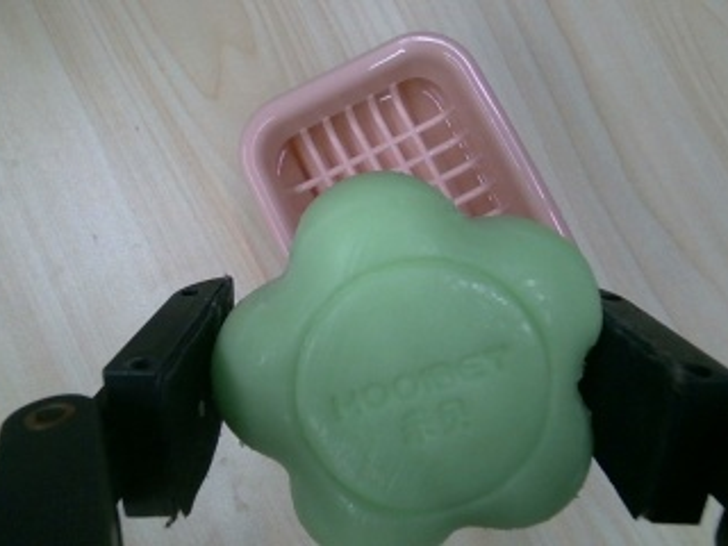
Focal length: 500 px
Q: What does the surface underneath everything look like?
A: It is pale with a light wood-grain pattern.
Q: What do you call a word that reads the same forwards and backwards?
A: A palindrome
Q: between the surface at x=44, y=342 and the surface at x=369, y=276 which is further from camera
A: surface at x=44, y=342
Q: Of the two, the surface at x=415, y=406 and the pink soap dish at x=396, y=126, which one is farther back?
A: pink soap dish at x=396, y=126
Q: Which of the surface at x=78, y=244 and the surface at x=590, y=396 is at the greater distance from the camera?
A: surface at x=78, y=244
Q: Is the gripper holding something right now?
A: Yes, it is.
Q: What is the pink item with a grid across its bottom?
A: A soap dish
